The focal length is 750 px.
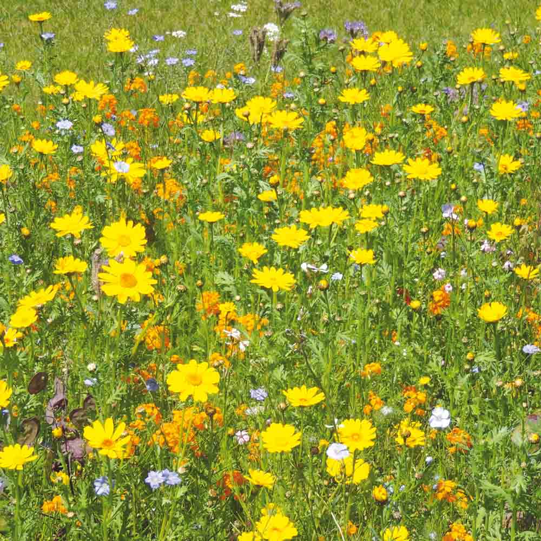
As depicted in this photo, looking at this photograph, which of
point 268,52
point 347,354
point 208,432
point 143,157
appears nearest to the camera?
point 208,432

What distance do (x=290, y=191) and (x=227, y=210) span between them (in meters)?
0.32

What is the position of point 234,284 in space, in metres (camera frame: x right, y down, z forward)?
(-0.14, 0.05, 2.87)

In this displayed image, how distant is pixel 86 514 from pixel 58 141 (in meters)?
2.14

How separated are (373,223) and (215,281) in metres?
0.67

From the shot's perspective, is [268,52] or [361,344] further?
[268,52]

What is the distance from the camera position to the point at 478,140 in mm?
4059

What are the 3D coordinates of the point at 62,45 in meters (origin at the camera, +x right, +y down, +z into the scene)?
(-1.96, -2.12, 7.04)

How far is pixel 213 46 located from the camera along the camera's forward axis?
6.25m

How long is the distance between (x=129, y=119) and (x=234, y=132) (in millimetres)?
832

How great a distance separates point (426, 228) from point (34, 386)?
1.60 m

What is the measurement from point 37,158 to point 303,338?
92.2 inches

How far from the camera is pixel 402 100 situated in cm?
398

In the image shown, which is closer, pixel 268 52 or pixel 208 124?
pixel 208 124

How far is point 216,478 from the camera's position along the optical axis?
83.5 inches

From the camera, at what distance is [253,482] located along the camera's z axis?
179cm

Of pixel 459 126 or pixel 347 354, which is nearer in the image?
pixel 347 354

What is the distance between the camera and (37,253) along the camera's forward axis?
321cm

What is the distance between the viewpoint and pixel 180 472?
1.85 meters

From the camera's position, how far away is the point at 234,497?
6.94ft

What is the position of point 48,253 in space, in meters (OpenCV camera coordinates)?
(-1.00, -0.07, 3.36)

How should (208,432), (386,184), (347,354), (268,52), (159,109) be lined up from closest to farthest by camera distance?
(208,432), (347,354), (386,184), (159,109), (268,52)

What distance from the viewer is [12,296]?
2.92 m
